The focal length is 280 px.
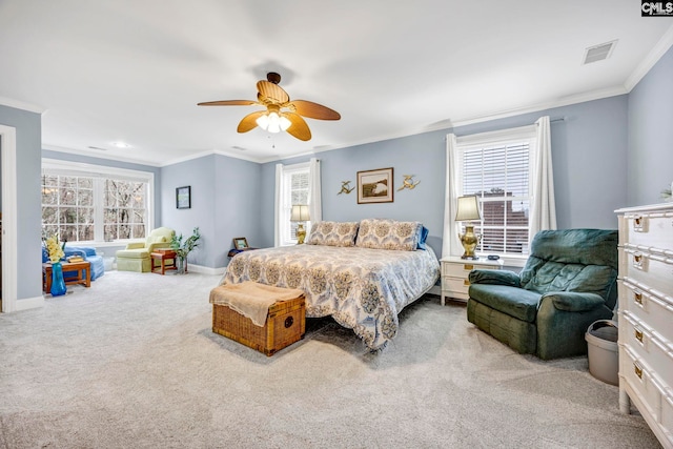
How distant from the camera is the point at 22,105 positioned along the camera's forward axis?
11.2 ft

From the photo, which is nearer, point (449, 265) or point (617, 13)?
point (617, 13)

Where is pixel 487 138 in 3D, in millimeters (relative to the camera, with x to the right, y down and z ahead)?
(2037, -1164, 3824)

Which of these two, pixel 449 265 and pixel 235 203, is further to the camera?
pixel 235 203

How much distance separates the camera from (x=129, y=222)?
22.0 feet

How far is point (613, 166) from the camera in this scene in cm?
312

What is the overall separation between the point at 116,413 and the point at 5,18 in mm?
2767

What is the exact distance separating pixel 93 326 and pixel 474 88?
4.73 metres

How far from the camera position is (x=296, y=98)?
327cm

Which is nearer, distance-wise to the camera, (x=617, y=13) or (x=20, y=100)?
(x=617, y=13)

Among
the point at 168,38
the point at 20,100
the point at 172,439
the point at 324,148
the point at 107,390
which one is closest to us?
the point at 172,439

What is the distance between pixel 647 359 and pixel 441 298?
257cm

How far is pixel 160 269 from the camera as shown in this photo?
235 inches

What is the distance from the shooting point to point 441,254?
4219mm

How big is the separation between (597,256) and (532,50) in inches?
73.2

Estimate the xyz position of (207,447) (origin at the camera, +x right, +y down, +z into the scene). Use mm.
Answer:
(-629, 1089, 1384)

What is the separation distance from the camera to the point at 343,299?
8.26ft

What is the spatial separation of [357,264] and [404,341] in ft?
2.71

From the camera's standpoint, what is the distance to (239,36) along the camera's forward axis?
7.07ft

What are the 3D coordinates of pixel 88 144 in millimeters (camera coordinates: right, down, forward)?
(-4634, -1495, 5301)

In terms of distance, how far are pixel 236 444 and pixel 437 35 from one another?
2947 millimetres

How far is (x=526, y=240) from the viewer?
12.1 ft

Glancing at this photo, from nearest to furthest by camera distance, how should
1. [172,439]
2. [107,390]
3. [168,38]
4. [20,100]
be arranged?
[172,439], [107,390], [168,38], [20,100]
